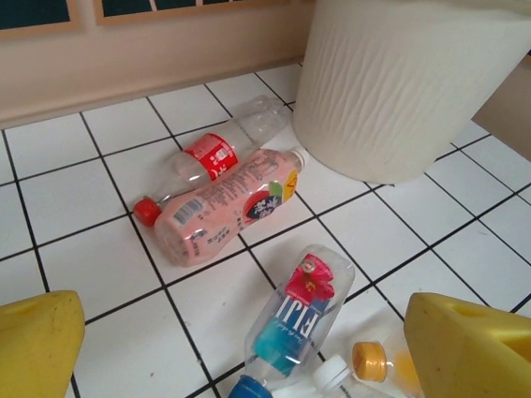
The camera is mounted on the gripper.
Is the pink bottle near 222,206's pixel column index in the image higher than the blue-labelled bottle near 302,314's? no
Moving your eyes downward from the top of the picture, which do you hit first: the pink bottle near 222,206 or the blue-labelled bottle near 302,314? the pink bottle
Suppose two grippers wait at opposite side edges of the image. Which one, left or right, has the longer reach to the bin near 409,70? left
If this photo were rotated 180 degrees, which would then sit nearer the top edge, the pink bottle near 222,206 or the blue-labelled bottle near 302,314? the blue-labelled bottle
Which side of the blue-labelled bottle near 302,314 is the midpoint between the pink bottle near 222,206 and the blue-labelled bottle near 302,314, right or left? left
